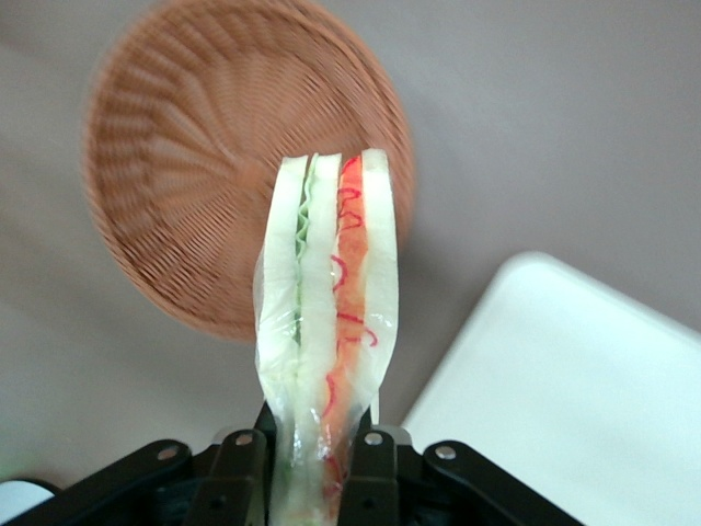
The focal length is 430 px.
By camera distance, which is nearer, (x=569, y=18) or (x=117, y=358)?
(x=569, y=18)

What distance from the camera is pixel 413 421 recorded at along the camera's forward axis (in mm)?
444

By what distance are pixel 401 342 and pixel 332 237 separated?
28.0 centimetres

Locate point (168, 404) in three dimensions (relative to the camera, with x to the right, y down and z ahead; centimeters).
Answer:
(-21.5, 15.8, 49.0)

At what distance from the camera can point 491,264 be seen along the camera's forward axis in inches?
15.63

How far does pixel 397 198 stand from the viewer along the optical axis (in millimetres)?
339

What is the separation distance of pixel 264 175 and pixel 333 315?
0.902 ft

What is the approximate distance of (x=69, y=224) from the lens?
0.454m

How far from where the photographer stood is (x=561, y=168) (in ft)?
1.210

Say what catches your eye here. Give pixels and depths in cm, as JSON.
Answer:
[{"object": "empty basket", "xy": [186, 164], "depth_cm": 40.4}, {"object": "wrapped sandwich", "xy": [325, 319], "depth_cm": 15.1}, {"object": "cream tray", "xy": [592, 395], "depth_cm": 40.9}]

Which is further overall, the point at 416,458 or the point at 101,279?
the point at 101,279

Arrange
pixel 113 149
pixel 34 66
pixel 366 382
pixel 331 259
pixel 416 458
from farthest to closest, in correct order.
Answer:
1. pixel 34 66
2. pixel 113 149
3. pixel 331 259
4. pixel 366 382
5. pixel 416 458

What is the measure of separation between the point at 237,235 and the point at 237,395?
7.27 inches

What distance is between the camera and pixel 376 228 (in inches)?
6.73

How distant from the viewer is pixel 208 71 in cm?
38.1

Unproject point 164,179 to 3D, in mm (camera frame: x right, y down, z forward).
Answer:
(-183, -87, 411)

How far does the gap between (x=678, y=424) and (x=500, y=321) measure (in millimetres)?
195

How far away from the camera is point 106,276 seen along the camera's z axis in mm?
462
